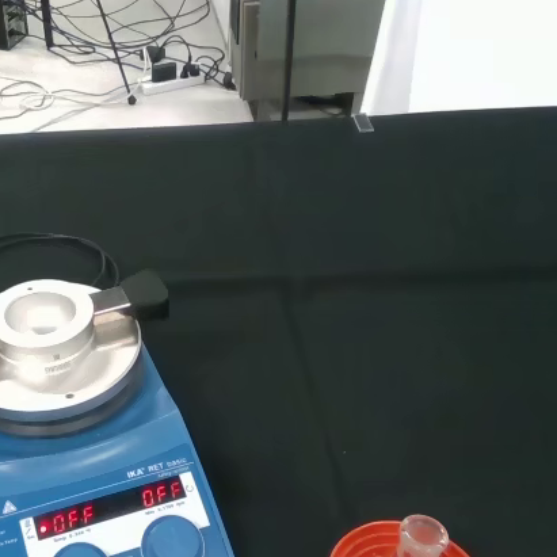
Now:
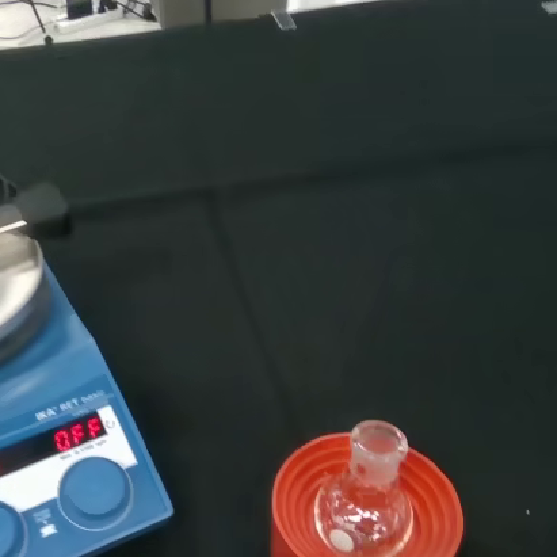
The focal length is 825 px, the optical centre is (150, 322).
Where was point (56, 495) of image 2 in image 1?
[139, 545]
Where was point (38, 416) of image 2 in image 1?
[129, 474]
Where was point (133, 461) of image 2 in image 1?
[206, 523]
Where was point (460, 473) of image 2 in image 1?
out of view
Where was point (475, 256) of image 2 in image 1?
[523, 369]
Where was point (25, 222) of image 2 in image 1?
[130, 304]
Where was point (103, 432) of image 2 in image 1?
[183, 495]
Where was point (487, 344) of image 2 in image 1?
[527, 452]
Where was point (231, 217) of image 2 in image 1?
[303, 308]
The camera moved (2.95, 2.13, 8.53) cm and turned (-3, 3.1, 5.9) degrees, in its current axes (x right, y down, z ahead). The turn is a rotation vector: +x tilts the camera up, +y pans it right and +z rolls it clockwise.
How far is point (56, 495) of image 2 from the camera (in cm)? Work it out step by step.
Match in image 1: (139, 545)
Lens distortion: small
Without the rotation = (139, 545) rotated by (3, -3.1, -5.9) degrees = (115, 502)
Shift in x = 115 - 56 = 59 px
Pixels from centre = 115 - 150 = -35 px
Depth = (focal length · move right - pixels from centre · move ahead) / shift = (825 · 2.95 - (-35) · 8.53) / 59 = (2433.75 - (-298.55)) / 59 = 2732.3 / 59 = 46.3 cm
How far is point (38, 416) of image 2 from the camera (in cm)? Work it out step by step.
Match in image 1: (129, 474)
Lens distortion: small
Without the rotation = (129, 474) rotated by (3, -3.1, -5.9) degrees = (98, 434)
Shift in x = 98 - 38 = 60 px
Pixels from centre = 98 - 150 = -52 px
Depth = (focal length · move right - pixels from centre · move ahead) / shift = (825 · 2.95 - (-52) · 8.53) / 60 = (2433.75 - (-443.56)) / 60 = 2877.31 / 60 = 48.0 cm
